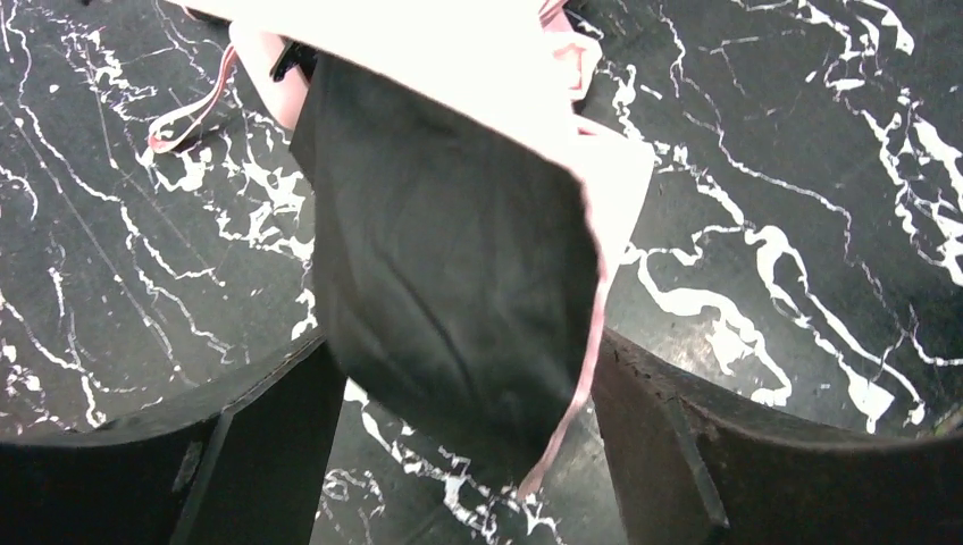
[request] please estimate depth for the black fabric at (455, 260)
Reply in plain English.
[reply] That's 9.2 centimetres.
